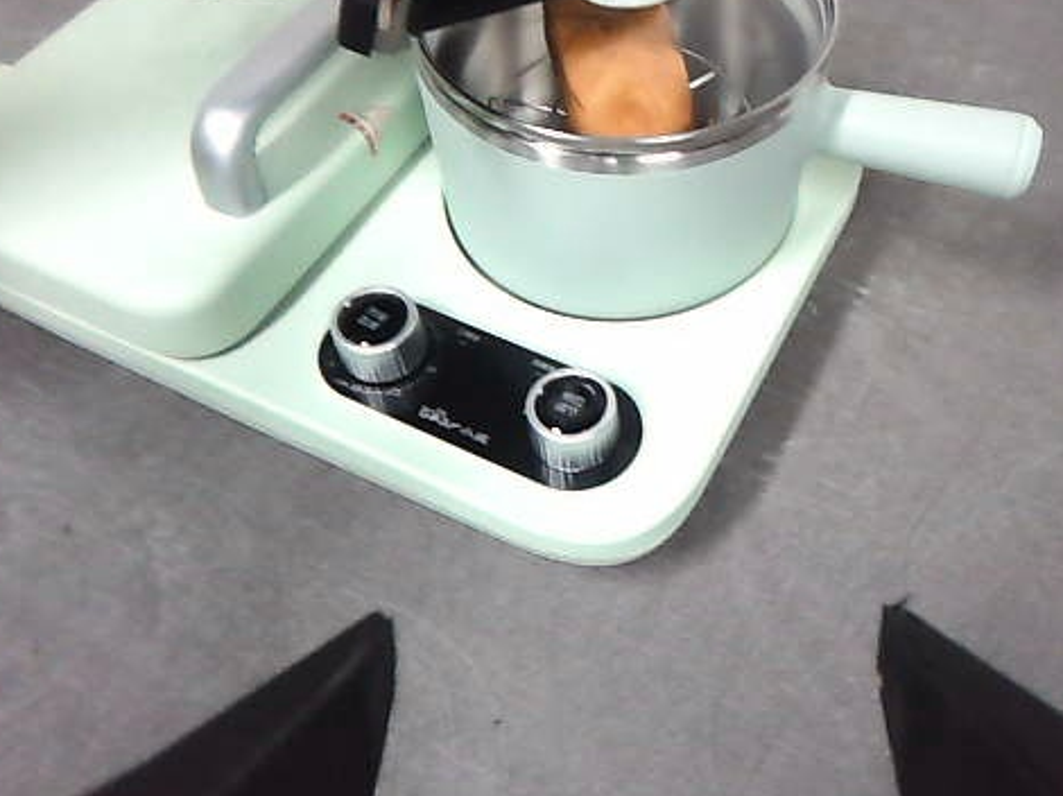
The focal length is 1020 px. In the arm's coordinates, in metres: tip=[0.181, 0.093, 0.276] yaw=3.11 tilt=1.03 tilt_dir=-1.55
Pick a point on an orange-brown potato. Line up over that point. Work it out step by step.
Orange-brown potato: pixel (620, 62)
Where the gripper would land: below the picture
Error right in the picture ≈ -0.015 m
Error up in the picture ≈ 0.274 m
Picture right, in the arm's axes = (cos(yaw), sin(yaw)) = (cos(3.11), sin(3.11)) = (-1.000, 0.032)
Picture up, in the arm's axes = (-sin(yaw), cos(yaw)) = (-0.032, -1.000)
Move = error right · picture right + error up · picture up = -0.015 · (-1.000, 0.032) + 0.274 · (-0.032, -1.000) = (0.006, -0.274) m
Goal = tip + move = (0.181, 0.093) + (0.006, -0.274) = (0.187, -0.181) m
Length of the move = √(0.006² + (-0.274)²) = 0.274 m
Lined up to begin with (within 0.02 m)? 0.274 ≥ 0.02, so no
